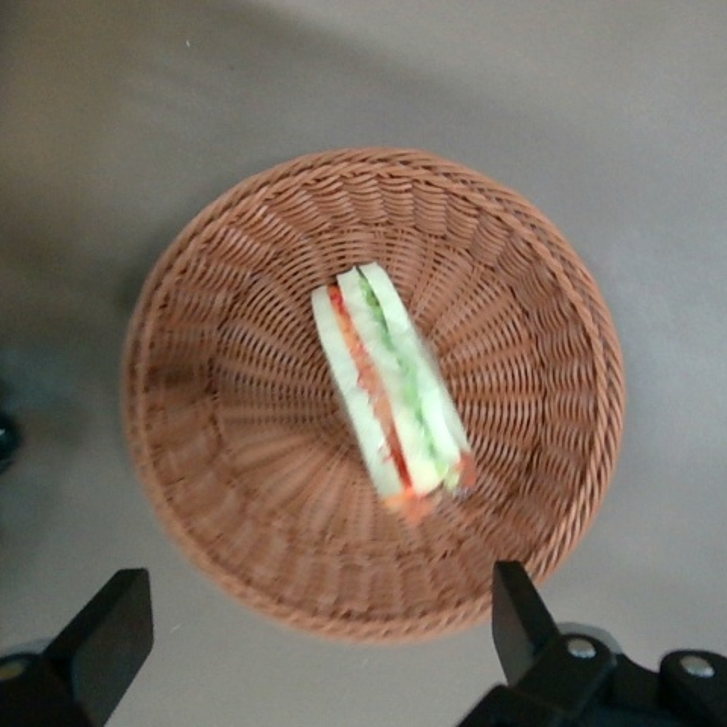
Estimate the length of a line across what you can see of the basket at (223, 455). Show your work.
True span: about 28.9 cm
Edge pixels: (166, 521), (581, 262)
Span in pixels = sqrt((581 - 166)^2 + (521 - 262)^2) = 489 px
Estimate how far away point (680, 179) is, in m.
0.368
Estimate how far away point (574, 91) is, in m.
0.362
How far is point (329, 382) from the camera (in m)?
0.376
